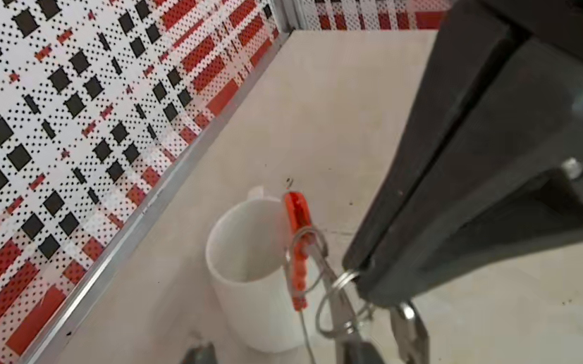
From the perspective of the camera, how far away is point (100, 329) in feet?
1.603

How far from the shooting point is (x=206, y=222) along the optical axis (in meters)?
0.542

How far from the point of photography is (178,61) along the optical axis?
25.62 inches

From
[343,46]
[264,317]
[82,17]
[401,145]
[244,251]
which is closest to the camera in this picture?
[401,145]

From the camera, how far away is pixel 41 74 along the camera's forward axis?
1.590 ft

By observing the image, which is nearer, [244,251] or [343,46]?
[244,251]

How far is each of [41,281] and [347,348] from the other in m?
0.533

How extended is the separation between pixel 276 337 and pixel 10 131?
1.061 feet

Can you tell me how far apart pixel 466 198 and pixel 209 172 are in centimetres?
50.3

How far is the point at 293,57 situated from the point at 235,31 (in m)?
0.104

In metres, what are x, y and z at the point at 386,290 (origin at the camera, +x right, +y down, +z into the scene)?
(0.026, 0.027, 0.140)

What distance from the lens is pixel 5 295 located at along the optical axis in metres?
0.509

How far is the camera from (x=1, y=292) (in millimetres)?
505

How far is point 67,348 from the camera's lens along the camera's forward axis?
0.484 metres

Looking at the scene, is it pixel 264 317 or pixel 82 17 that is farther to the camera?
pixel 82 17

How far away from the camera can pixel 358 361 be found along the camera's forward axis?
0.092m

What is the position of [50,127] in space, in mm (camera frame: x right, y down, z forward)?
(-262, -57, 508)

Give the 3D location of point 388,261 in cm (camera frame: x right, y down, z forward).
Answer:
(2.6, 1.9, 13.4)

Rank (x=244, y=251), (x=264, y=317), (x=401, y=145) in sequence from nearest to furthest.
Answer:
1. (x=401, y=145)
2. (x=264, y=317)
3. (x=244, y=251)

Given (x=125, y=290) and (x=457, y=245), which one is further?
(x=125, y=290)

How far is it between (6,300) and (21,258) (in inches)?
1.56

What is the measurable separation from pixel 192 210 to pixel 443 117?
467 millimetres

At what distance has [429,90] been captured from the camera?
124 mm
